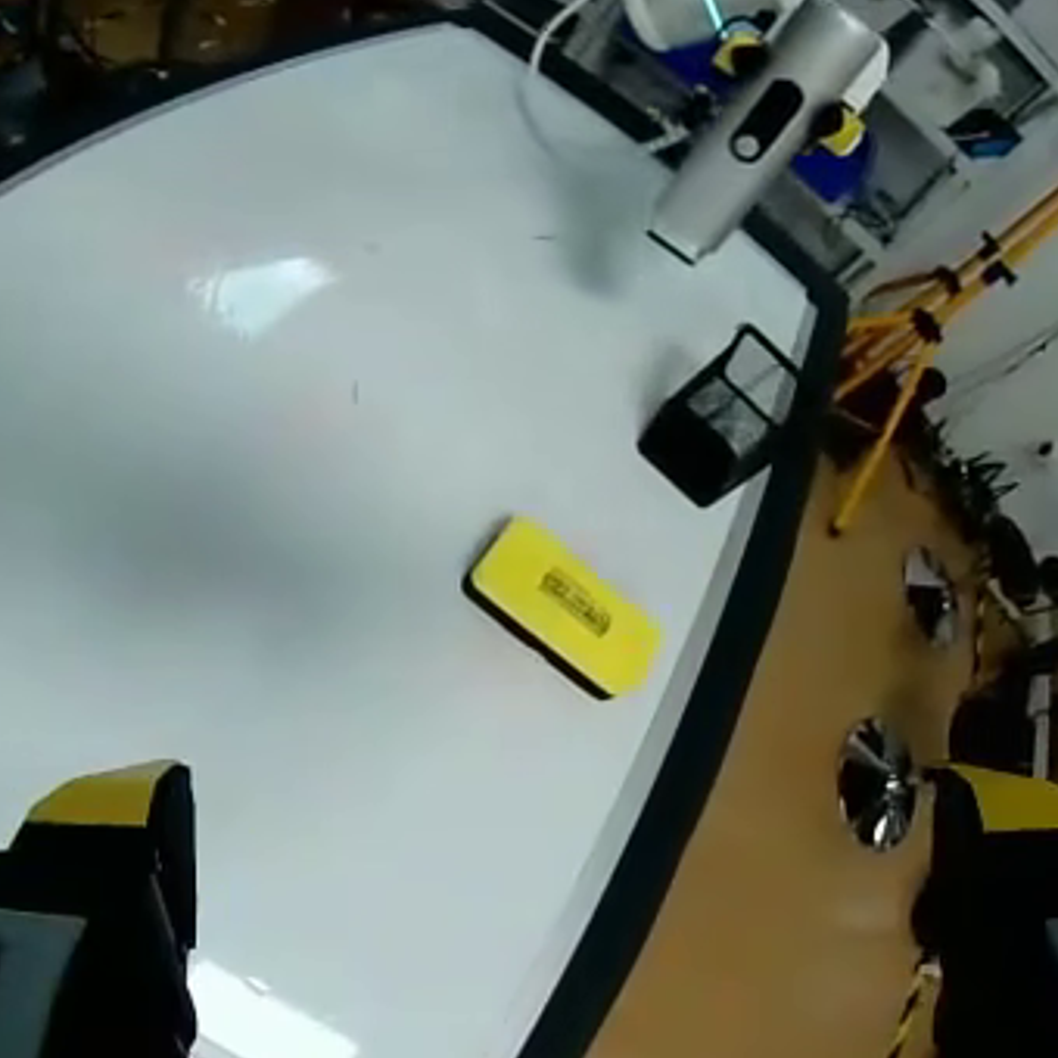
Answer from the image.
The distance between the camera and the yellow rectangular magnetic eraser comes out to 35 cm.
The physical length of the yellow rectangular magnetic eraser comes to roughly 11 cm.
